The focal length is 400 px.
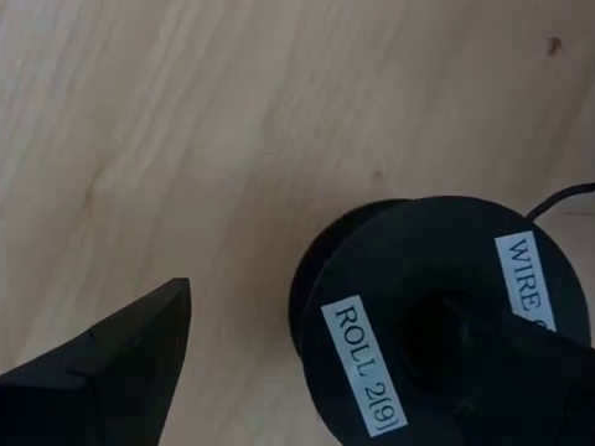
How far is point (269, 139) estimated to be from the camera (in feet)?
0.384

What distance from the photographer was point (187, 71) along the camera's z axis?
11.4 cm

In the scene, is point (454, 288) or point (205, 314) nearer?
point (454, 288)

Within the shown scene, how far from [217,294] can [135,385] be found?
49 millimetres

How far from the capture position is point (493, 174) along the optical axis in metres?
0.124

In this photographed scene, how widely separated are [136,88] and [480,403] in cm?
11.5

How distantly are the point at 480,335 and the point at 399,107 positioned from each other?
0.227 feet

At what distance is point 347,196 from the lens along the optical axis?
12.0 centimetres

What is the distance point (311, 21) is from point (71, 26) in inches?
2.72

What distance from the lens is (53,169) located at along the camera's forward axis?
11.1 centimetres

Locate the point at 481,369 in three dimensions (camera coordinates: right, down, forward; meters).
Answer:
(0.035, 0.028, 0.079)

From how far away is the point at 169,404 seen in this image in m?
0.088

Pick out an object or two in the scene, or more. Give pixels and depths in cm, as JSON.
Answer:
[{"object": "black spool", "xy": [433, 328], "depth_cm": 9.3}]

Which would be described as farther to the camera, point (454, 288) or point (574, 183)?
point (574, 183)

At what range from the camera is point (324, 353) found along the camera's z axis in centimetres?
9.3

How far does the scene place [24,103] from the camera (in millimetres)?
109

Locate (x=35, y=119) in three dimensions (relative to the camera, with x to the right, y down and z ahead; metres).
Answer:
(-0.076, -0.030, 0.110)

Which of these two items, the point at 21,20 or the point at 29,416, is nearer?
the point at 29,416
